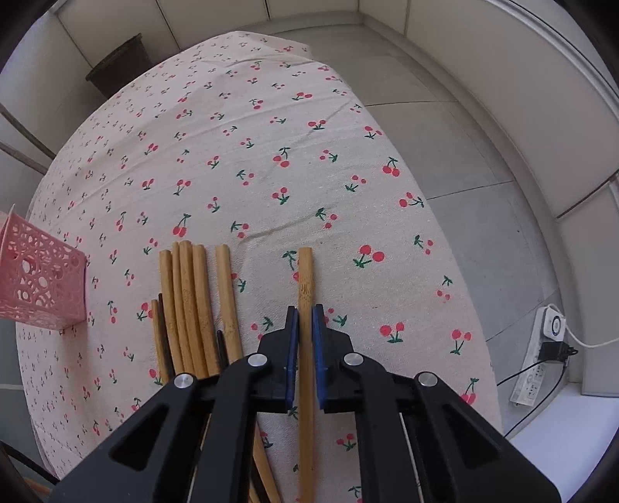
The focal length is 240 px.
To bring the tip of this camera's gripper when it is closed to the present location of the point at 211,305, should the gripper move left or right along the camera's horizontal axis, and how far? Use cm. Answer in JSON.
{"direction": "left", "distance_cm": 5.8}

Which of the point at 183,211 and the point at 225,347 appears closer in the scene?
the point at 225,347

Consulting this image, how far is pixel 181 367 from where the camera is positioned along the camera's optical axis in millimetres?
119

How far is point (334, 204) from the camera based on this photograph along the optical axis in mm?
143

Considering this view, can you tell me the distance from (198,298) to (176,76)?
30.3 centimetres

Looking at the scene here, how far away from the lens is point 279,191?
0.492ft

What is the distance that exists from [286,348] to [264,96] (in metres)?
0.21

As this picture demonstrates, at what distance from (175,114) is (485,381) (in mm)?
341

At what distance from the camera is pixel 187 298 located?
0.13 m

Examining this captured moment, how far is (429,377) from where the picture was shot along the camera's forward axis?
0.07m

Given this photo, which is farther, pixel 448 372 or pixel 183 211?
pixel 183 211

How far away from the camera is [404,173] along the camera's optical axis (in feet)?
0.48

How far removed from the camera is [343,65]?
0.58 meters

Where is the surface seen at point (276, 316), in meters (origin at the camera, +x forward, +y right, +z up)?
(0.127, -0.016, -0.033)

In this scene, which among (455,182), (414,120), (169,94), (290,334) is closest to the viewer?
(290,334)

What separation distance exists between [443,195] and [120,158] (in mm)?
540

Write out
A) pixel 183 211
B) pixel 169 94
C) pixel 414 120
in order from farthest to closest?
pixel 414 120 > pixel 169 94 > pixel 183 211

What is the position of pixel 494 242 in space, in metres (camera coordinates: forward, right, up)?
(0.378, 0.391, 0.027)

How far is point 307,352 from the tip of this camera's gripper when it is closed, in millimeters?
18

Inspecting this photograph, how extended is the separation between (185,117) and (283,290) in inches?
7.69

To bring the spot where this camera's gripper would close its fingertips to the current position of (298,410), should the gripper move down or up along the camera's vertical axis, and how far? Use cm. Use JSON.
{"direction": "down", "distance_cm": 4.8}

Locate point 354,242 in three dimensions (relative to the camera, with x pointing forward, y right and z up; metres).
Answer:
(0.135, 0.028, 0.008)

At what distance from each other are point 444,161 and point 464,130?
167mm

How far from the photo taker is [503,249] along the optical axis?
37.2 centimetres

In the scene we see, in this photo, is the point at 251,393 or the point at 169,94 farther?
the point at 169,94

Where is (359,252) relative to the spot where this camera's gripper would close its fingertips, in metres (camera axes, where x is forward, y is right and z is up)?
(0.004, 0.030, 0.038)

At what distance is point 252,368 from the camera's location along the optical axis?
0.07 m
